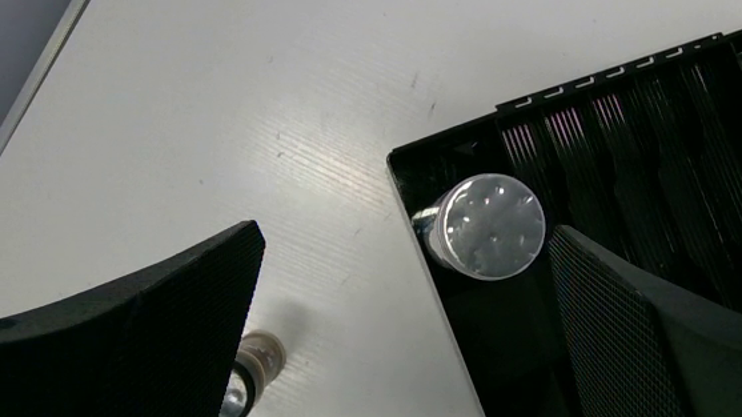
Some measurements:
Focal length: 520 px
the white-lidded bottle at (493, 228) ahead of fingertips along the gripper's pointing direction - 7.4 centimetres
left or right from the jaws to the white-lidded bottle at (493, 228) - right
